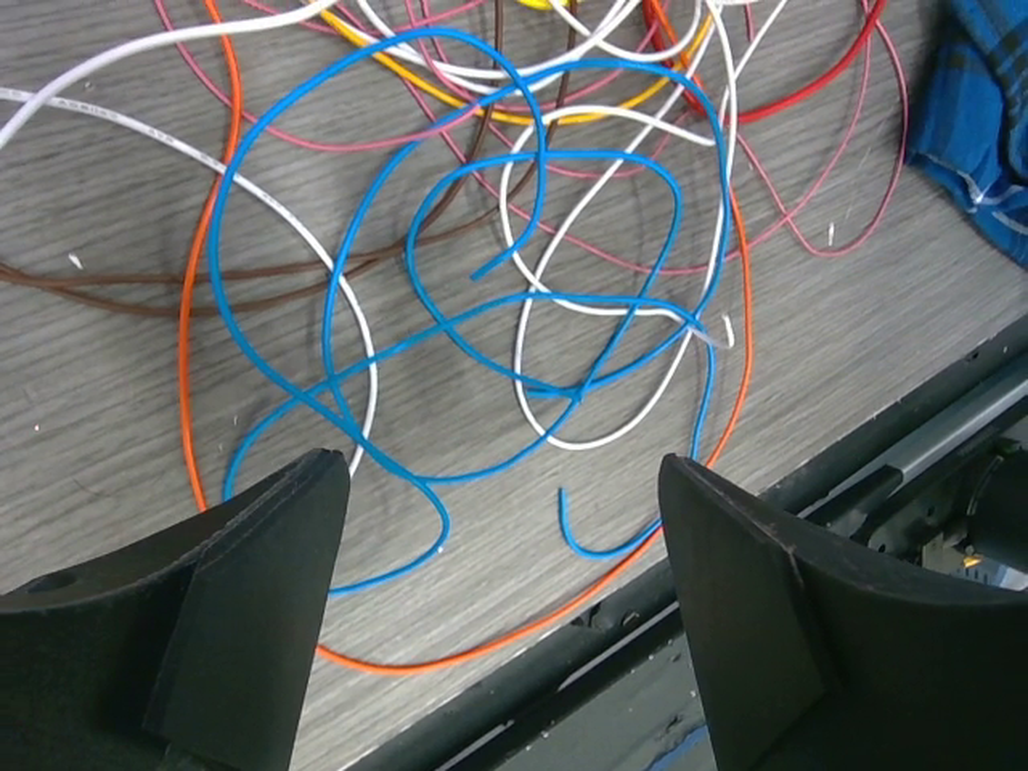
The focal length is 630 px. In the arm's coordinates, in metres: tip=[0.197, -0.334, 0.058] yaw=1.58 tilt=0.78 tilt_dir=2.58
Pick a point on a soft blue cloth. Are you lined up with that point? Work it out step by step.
Soft blue cloth: at (969, 132)
Spot straight below the gripper: (432, 419)
Gap right in the picture ≈ 0.215 m
Gap up in the picture ≈ 0.094 m
Picture right, in the arm's axes = (cos(yaw), sin(yaw)) = (cos(1.58), sin(1.58)) = (-0.009, 1.000)
Picture up, in the arm's axes = (-sin(yaw), cos(yaw)) = (-1.000, -0.009)
Move = gap right · picture right + gap up · picture up = 0.215 · (-0.009, 1.000) + 0.094 · (-1.000, -0.009) = (-0.096, 0.214) m
New position = tip + move = (0.197, -0.334) + (-0.096, 0.214) = (0.101, -0.120) m
Distance to move = √((-0.096)² + 0.214²) = 0.235 m
Lined up (within 0.02 m)? 0.235 ≥ 0.02, so no
